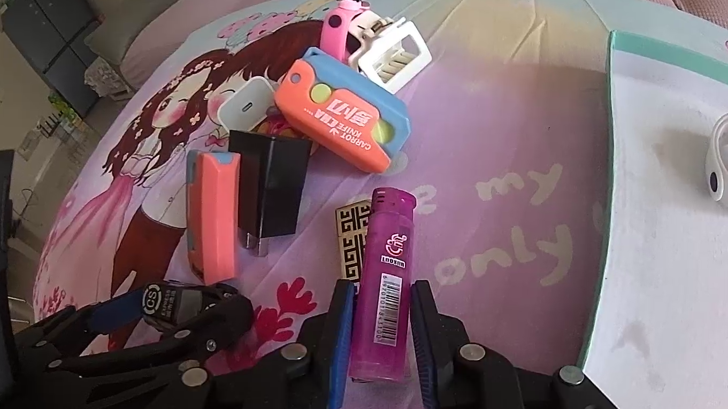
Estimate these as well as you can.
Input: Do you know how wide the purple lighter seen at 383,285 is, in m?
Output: 0.018
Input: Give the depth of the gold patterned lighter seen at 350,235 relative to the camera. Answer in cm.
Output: 14.8
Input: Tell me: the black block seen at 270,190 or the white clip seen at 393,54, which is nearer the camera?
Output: black block
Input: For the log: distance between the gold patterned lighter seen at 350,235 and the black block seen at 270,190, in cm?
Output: 4.4
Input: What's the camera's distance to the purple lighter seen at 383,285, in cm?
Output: 11.4
